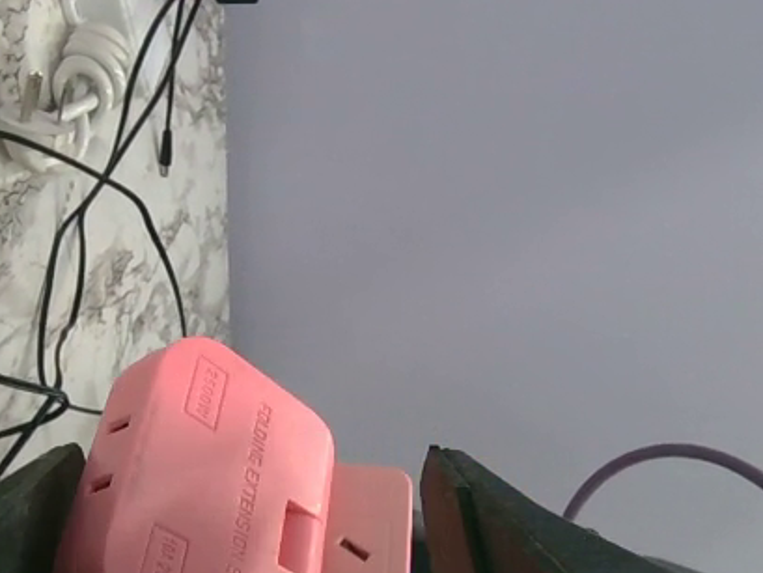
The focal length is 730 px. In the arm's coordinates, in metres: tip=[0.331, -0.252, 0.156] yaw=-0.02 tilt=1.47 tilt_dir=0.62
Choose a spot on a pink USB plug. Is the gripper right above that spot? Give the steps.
Pink USB plug: pixel (193, 544)
Spot straight below the gripper: (252, 463)
Gap right in the image ≈ -0.017 m
Gap up in the image ≈ -0.010 m
Image right, in the arm's axes = (cos(yaw), sin(yaw)) = (cos(-0.02), sin(-0.02)) = (1.000, -0.020)
Image up, in the arm's axes = (-sin(yaw), cos(yaw)) = (0.020, 1.000)
Move = gap right × image right + gap up × image up = -0.017 × (1.000, -0.020) + (-0.010) × (0.020, 1.000) = (-0.017, -0.010) m
Goal = tip + move = (0.331, -0.252) + (-0.017, -0.010) = (0.314, -0.262) m
Length of the move = √((-0.017)² + (-0.010)²) = 0.01972 m
Lined up (within 0.02 m)? 0.01972 < 0.02, so yes
